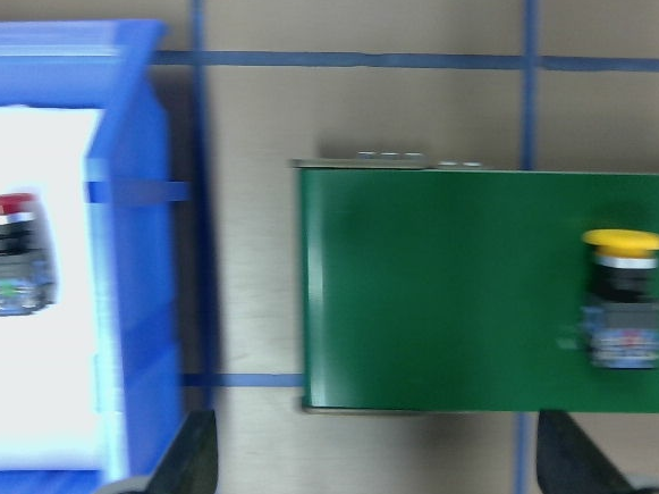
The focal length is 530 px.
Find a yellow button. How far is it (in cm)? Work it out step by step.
Position in the image: (624, 299)
Edge pixels: (623, 369), (626, 230)
Apparent span = sqrt((626 - 623)^2 + (369 - 230)^2) = 139 px
True span ≈ 8.4 cm
Depth = focal length * true span / apparent span = 530 * 8.4 / 139 = 32.0 cm
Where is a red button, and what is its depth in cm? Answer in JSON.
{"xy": [11, 257], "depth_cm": 35.0}
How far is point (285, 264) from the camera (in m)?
0.385
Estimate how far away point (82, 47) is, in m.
0.301
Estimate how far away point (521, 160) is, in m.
0.383
